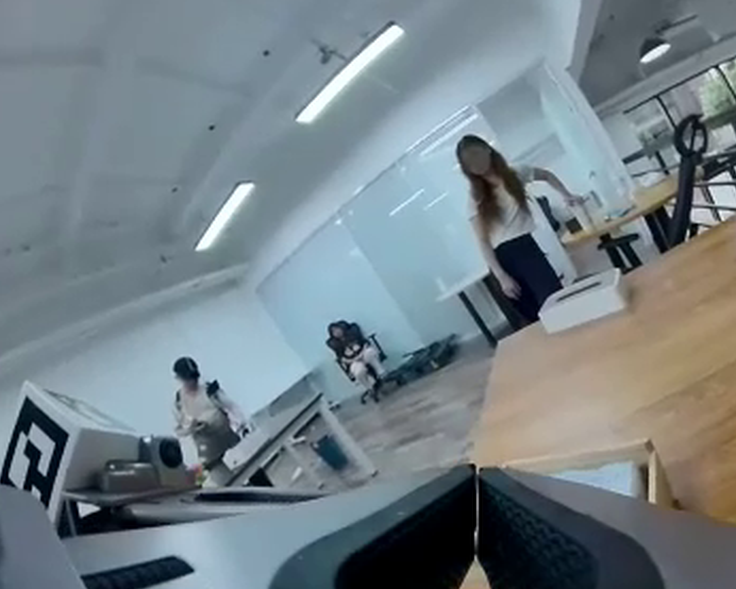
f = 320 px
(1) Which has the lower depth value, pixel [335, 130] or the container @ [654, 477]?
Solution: The container @ [654, 477]
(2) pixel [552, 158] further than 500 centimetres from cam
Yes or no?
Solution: No
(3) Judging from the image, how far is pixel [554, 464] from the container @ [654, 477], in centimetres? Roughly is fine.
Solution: Approx. 10 centimetres
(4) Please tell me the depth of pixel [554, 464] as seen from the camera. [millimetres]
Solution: Approx. 253 millimetres
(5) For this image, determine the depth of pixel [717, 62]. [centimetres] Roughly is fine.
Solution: Approx. 264 centimetres
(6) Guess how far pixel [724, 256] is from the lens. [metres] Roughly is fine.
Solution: Approx. 0.39 metres
